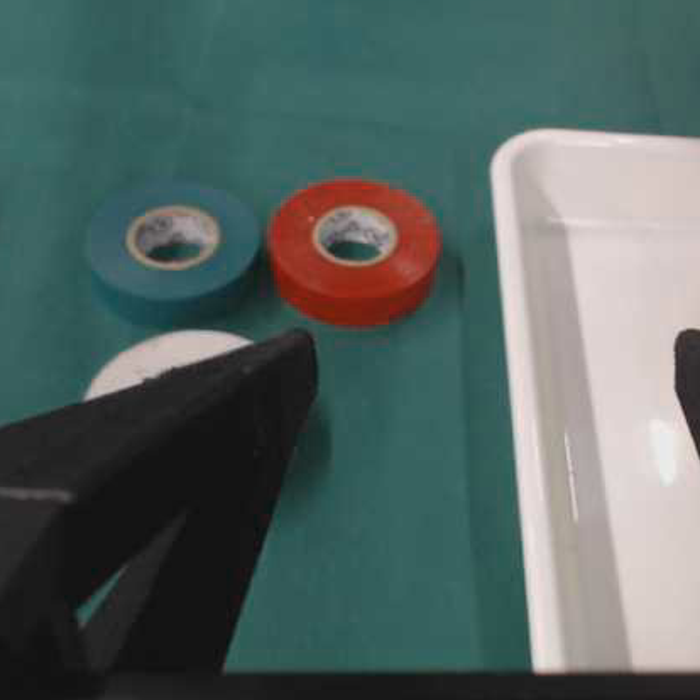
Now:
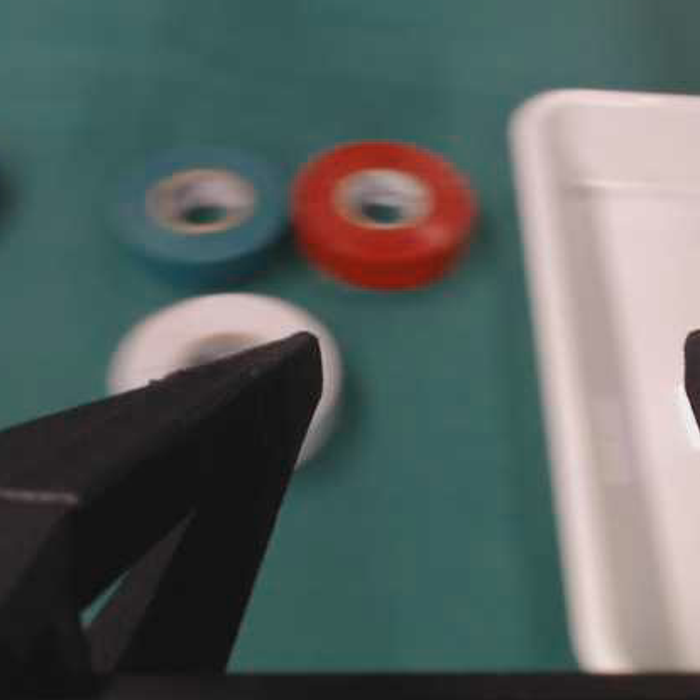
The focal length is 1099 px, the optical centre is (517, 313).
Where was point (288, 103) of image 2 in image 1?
[264, 142]
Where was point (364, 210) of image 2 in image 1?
[335, 247]
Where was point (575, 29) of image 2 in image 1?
[548, 70]
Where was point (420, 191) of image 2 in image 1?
[391, 229]
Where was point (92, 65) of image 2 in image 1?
[73, 104]
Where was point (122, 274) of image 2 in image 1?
[97, 309]
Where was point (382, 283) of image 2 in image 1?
[353, 319]
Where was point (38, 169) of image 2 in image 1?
[16, 206]
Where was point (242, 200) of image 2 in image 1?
[215, 237]
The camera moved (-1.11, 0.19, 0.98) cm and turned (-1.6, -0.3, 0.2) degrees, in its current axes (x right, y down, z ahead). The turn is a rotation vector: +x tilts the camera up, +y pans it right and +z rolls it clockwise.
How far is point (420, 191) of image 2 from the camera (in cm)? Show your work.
Same point in image 1: (391, 229)
Lens distortion: small
Corrected for the turn = (391, 229) rotated by (1.6, 0.3, -0.2) degrees = (396, 199)
Shift in x = 396 - 420 = -24 px
Pixels from centre = 396 - 517 = -121 px
Depth = (focal length * move right - pixels from centre * move ahead) / shift = (1099 * (-1.11) - (-121) * 0.98) / (-24) = (-1219.89 - (-118.58)) / (-24) = -1101.31 / (-24) = 45.9 cm
